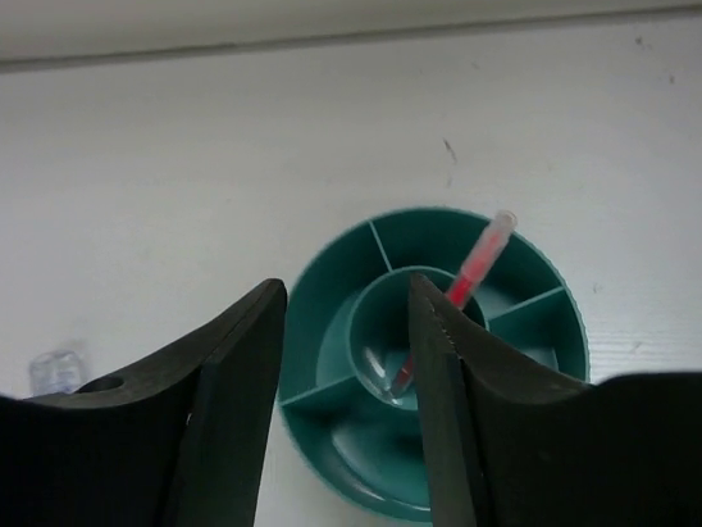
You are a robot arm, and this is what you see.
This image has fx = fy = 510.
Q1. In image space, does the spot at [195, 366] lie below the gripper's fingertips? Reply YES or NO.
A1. YES

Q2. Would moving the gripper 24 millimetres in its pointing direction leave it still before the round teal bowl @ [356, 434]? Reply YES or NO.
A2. NO

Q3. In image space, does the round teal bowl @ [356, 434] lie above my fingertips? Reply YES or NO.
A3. NO

